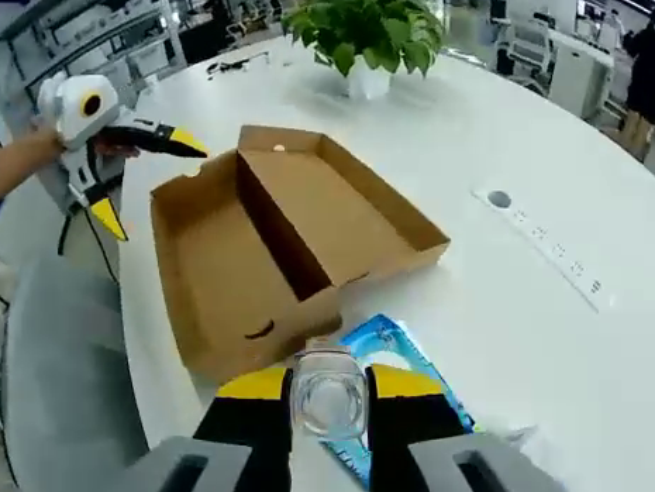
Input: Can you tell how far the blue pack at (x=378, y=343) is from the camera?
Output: 0.267 metres or so.
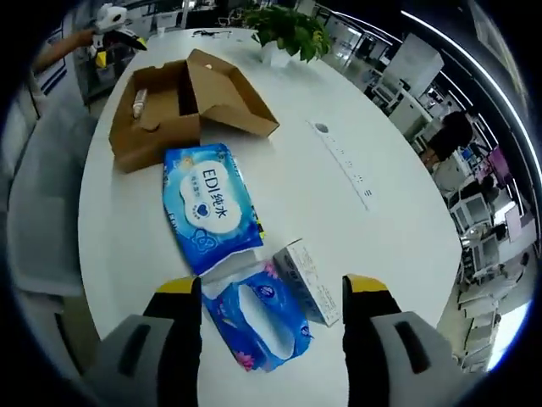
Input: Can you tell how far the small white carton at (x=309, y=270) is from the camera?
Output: 0.193 metres or so.
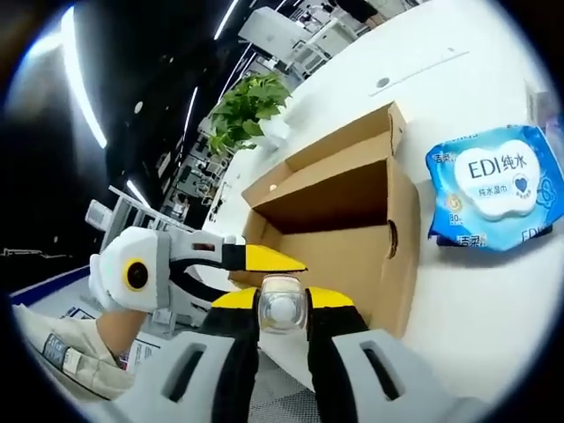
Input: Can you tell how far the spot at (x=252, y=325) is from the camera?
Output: 0.067 metres or so.
